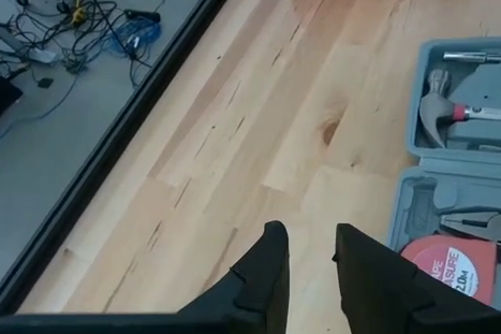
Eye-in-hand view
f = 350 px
hand-cam up/down offset from the gripper's centerline to the tape measure near <453, 271> - 6.8 centimeters down
fingertip plane to the tape measure near <453, 271> - 8.6 centimeters
lateral correction for the tape measure near <453, 271> - 9.5 centimeters right
